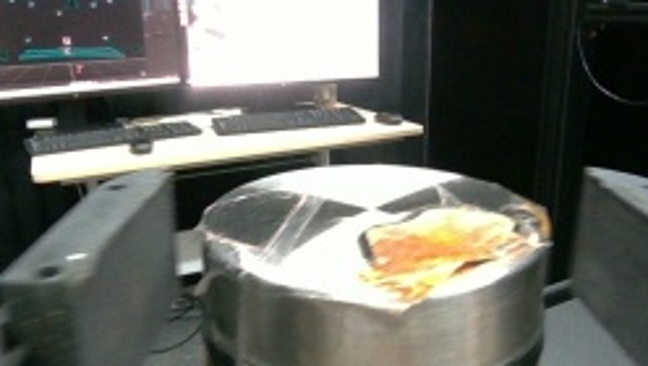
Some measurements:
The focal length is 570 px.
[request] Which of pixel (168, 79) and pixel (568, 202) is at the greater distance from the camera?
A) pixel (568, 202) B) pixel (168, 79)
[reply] B)
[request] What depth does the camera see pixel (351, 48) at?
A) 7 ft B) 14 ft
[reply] A)
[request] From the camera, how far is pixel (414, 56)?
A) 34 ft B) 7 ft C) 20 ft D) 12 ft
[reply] B)
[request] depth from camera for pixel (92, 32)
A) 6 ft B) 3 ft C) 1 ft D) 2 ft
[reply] A)
